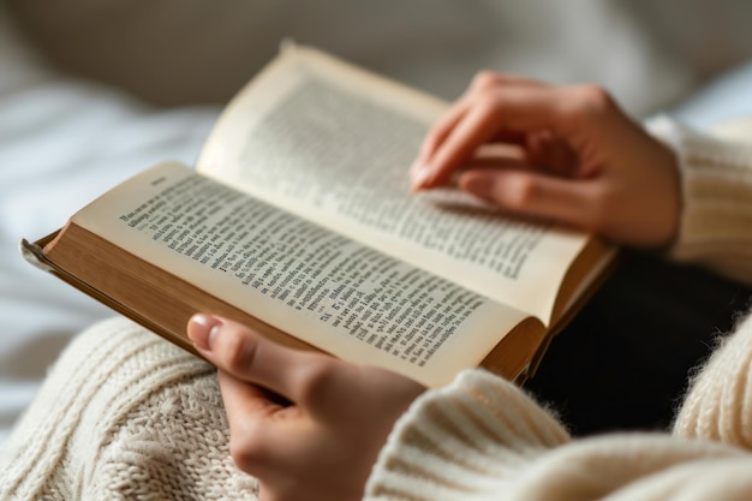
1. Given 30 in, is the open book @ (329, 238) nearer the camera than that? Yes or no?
Yes.
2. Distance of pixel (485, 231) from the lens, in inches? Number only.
21.1
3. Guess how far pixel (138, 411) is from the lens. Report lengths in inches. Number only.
17.7
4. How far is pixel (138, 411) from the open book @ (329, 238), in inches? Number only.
4.1
